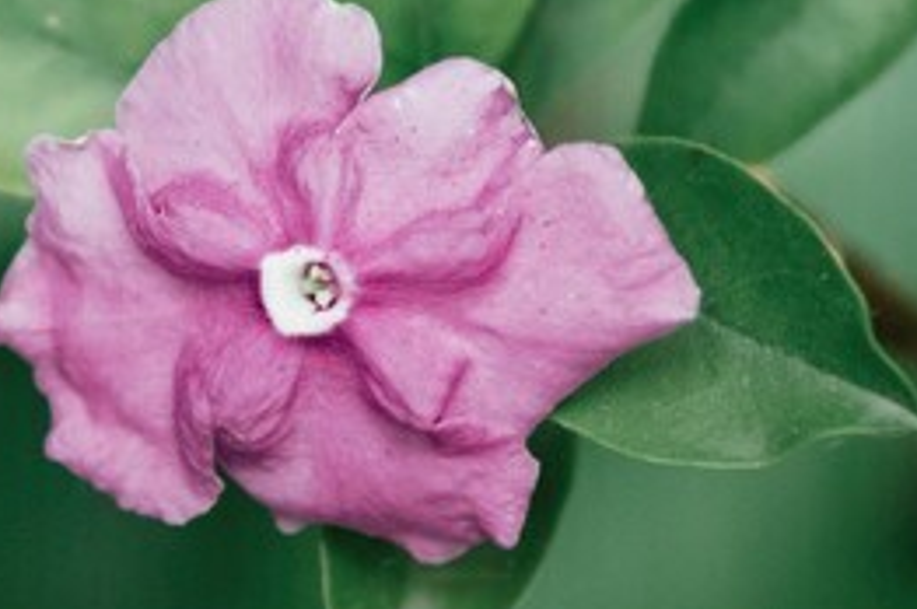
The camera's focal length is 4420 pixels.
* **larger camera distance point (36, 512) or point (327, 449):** point (36, 512)
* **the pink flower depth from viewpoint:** 0.238m
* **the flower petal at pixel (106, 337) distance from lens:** 0.237m
